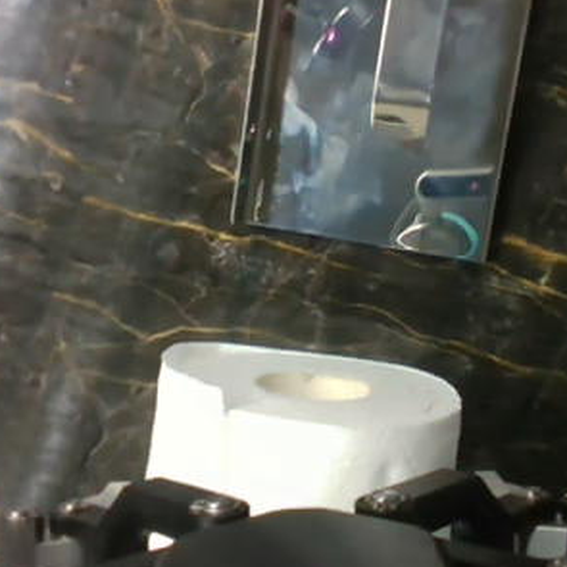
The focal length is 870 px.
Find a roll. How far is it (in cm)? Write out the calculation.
Pixel: (293, 429)
Opposite edges: (156, 419), (454, 453)
Apparent size = sqrt((454 - 156)^2 + (453 - 419)^2) = 300 px
Actual size ≈ 9.5 cm
Depth = focal length * actual size / apparent size = 870 * 9.5 / 300 = 27.6 cm
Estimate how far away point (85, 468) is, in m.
0.355
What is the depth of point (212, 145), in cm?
34.3
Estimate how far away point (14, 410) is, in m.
0.355
